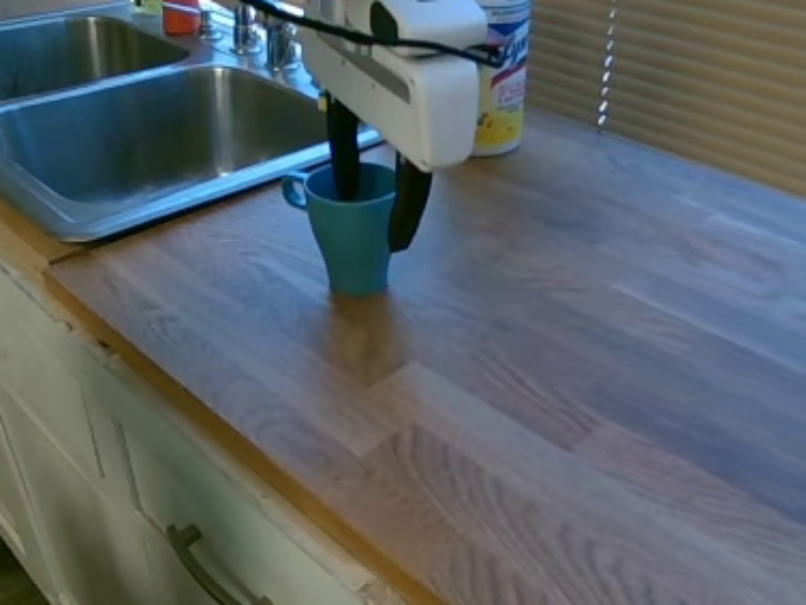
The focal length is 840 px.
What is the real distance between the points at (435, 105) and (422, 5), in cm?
6.3
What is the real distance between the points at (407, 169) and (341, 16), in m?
0.114
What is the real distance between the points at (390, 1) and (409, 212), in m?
0.161
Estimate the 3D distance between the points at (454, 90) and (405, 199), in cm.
10.6
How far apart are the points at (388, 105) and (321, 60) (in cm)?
10.4
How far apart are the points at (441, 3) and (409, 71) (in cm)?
4.9
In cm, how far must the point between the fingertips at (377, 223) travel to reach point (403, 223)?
6.2
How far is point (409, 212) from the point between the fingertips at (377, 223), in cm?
6.8
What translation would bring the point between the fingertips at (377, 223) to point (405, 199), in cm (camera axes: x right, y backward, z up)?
2.4, 7.5, 1.3
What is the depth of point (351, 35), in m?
0.581
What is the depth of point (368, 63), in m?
0.599
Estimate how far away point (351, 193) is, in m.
0.713
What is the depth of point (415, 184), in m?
0.611
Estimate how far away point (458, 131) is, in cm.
55.2
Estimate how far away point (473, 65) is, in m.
0.544
